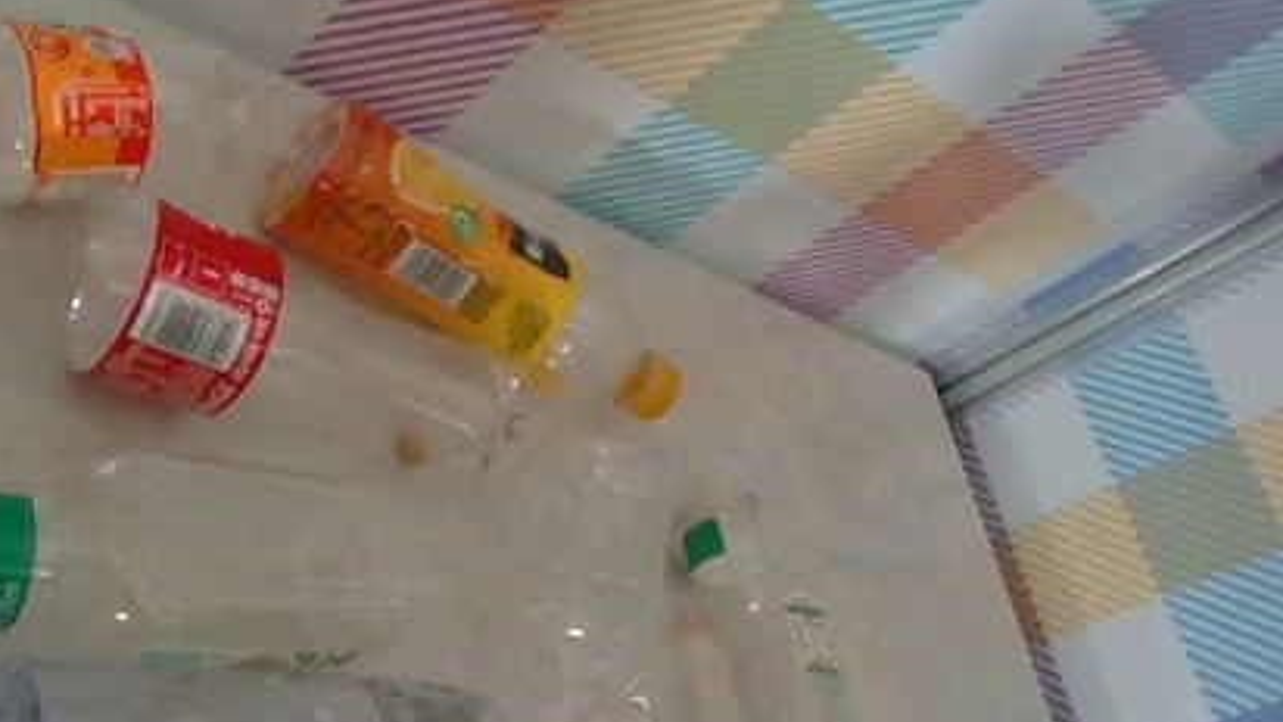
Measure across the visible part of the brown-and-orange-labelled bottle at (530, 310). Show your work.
Physical span: about 20.7 cm
Edges: (289, 153), (672, 403)
Span in the image = sqrt((672 - 289)^2 + (403 - 153)^2) = 457 px
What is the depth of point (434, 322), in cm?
51.5
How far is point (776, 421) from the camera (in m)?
0.73
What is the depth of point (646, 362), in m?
0.57
